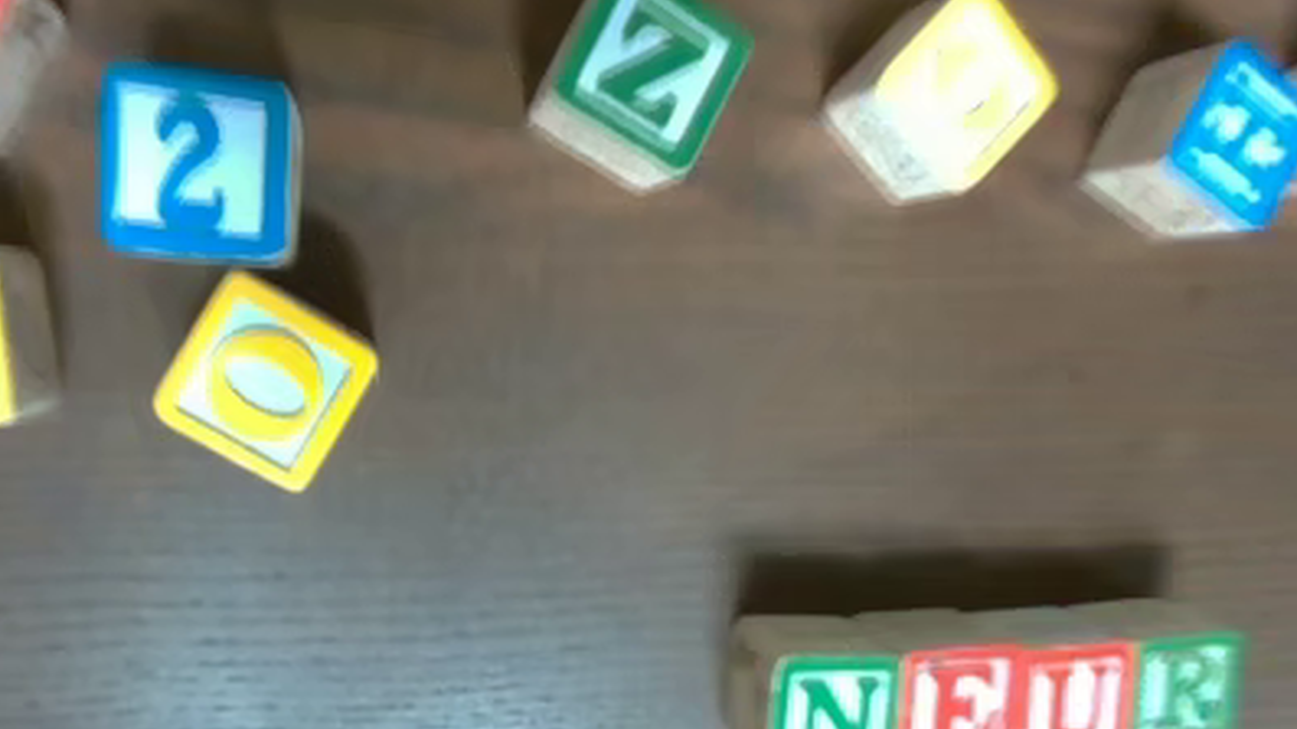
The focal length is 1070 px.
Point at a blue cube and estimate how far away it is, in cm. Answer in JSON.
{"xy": [197, 129], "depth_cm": 17.7}
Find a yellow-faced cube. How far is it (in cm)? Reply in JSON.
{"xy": [269, 377], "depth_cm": 18.8}
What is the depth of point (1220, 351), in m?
0.275
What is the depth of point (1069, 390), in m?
0.265
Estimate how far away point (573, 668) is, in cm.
24.5
